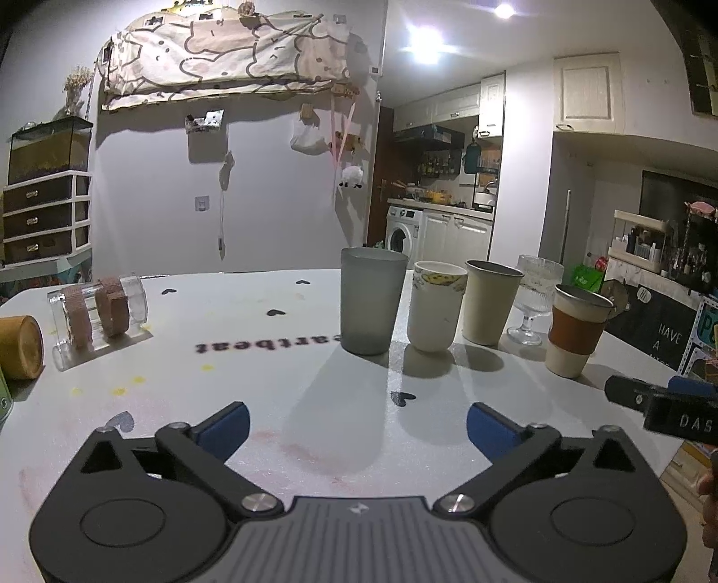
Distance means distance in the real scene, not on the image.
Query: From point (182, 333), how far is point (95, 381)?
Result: 140 millimeters
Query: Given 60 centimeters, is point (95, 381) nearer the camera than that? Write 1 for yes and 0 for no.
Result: 1
